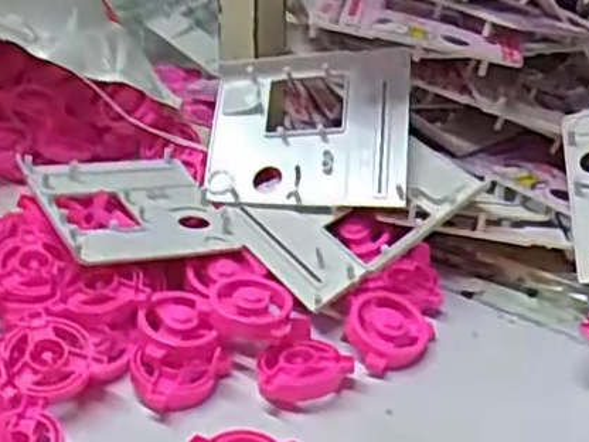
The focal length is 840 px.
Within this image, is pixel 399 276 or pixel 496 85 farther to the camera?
pixel 496 85

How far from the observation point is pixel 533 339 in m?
0.505

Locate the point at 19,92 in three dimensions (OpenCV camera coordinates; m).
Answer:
(-0.229, -0.106, 0.695)

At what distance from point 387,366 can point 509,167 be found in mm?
185

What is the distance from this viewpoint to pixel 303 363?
46.2 cm

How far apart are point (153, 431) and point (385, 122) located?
259 mm

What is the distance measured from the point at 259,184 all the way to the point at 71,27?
19.6cm

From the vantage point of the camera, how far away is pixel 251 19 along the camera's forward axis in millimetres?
609

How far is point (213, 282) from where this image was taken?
509mm

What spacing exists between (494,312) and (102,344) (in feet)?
0.795

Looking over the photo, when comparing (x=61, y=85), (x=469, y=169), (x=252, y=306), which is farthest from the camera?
(x=61, y=85)

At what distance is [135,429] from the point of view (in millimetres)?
445

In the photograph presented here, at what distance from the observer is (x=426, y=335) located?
499 millimetres

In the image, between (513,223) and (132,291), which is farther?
(513,223)

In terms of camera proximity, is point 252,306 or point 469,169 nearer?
point 252,306

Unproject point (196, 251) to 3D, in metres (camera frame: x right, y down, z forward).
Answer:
(-0.060, 0.019, 0.514)

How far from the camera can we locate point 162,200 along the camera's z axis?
1.872 ft

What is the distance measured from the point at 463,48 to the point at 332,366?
23.3cm

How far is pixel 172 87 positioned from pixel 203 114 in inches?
3.06

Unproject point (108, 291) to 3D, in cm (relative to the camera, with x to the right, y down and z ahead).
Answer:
(-10.6, 4.0, 47.7)

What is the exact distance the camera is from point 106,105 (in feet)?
2.163

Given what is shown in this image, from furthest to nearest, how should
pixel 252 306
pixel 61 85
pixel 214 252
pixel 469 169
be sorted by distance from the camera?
pixel 61 85 > pixel 469 169 > pixel 214 252 > pixel 252 306

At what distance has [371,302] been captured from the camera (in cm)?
50.3
